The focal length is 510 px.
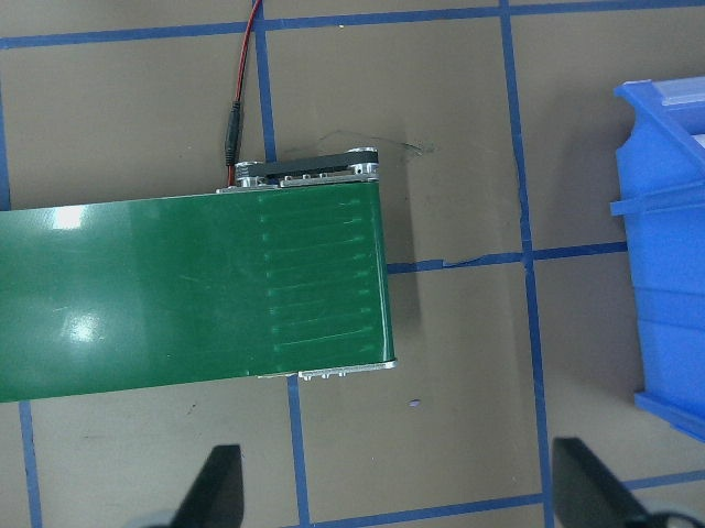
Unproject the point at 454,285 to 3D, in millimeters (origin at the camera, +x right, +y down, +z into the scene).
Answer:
(91, 24, 488)

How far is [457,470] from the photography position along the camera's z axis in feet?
1.608

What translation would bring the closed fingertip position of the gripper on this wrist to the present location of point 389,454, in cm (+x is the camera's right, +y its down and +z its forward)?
(1.8, 12.5, 32.5)

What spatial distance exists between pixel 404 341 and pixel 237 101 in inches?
10.74

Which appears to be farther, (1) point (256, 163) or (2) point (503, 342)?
(2) point (503, 342)

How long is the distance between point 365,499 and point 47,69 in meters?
0.494

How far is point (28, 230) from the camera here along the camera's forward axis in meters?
0.394

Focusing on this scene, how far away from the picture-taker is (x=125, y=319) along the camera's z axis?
1.310 ft

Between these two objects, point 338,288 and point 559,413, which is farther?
point 559,413

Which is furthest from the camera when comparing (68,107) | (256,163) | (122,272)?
(68,107)

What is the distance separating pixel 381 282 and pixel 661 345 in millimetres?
271

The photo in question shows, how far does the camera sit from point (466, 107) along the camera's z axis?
487mm

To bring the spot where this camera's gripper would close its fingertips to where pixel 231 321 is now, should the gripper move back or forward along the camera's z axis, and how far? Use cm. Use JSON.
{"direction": "forward", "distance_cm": 24.6}

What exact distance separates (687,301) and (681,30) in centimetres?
28.0

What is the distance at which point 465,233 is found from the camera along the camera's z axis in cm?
48.8

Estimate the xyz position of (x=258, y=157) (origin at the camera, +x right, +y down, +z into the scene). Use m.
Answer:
(-0.094, -0.096, 0.472)

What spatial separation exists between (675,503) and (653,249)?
265mm

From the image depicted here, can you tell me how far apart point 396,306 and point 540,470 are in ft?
0.707

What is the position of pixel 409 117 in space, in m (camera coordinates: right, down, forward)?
(0.047, -0.136, 0.483)

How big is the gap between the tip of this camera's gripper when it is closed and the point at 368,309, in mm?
255

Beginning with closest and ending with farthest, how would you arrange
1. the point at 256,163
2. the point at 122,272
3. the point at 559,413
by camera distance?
the point at 122,272
the point at 256,163
the point at 559,413

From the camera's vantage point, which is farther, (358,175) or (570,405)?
(570,405)

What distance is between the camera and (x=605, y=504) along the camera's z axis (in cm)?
11.5

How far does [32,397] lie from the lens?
39.2 cm

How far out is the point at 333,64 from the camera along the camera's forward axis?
1.564 feet

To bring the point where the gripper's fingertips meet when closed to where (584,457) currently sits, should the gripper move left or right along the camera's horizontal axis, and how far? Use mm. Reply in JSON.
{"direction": "right", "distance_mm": 47}

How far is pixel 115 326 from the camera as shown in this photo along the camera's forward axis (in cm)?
39.9
